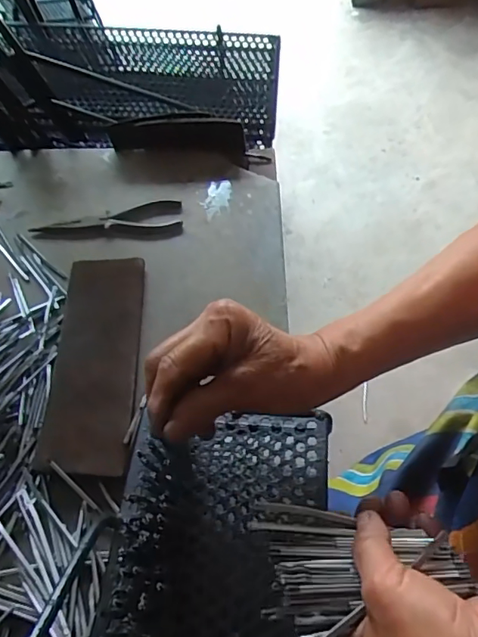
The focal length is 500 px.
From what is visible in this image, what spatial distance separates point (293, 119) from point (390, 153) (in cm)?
30.9

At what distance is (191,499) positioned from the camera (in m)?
0.364

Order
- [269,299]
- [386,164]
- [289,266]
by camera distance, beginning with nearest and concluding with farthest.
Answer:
[269,299] < [289,266] < [386,164]

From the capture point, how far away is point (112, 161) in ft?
2.322

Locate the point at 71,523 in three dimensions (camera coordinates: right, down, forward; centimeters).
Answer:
(-14.5, 17.7, 43.4)

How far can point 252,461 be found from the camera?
375 millimetres

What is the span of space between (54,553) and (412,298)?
35.0cm

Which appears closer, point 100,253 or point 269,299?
point 269,299

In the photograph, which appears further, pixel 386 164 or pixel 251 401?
pixel 386 164

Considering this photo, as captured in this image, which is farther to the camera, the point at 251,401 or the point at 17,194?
the point at 17,194

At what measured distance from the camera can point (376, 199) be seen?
1337 mm

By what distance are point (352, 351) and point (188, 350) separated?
101 millimetres

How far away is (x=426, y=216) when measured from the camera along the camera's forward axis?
125.4cm

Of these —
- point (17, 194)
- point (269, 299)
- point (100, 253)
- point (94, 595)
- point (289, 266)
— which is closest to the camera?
point (94, 595)

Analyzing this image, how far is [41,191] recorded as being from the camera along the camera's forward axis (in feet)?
2.231

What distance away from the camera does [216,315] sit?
0.295m

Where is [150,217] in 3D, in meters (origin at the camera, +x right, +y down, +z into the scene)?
(-0.112, -0.127, 0.633)

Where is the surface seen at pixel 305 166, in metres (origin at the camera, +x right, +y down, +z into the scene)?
(0.191, -0.432, 1.433)

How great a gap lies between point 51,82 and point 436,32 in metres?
1.610

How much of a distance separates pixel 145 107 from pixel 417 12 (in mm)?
1601

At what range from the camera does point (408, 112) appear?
1514 millimetres

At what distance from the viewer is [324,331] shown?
1.078ft

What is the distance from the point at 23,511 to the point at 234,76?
2.212 feet
